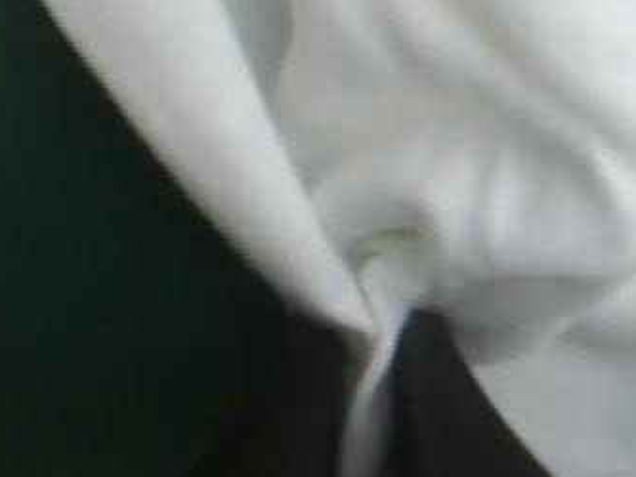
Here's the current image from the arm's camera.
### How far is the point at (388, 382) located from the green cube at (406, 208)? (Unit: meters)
not in view

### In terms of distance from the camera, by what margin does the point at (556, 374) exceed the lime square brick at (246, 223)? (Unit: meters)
not in this picture

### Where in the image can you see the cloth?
(564, 84)

